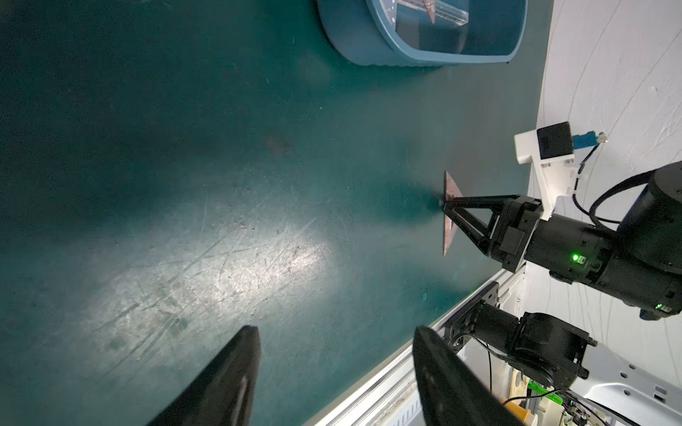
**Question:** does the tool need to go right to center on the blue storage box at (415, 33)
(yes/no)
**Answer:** Yes

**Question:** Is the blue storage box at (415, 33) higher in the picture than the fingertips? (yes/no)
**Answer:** Yes

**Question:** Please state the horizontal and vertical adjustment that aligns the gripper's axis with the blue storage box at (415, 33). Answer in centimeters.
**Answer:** Right: 8.1 cm, up: 12.7 cm

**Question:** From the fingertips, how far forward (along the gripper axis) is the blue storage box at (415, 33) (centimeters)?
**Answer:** 23.4 cm

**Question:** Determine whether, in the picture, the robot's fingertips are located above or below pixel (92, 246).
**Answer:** Below

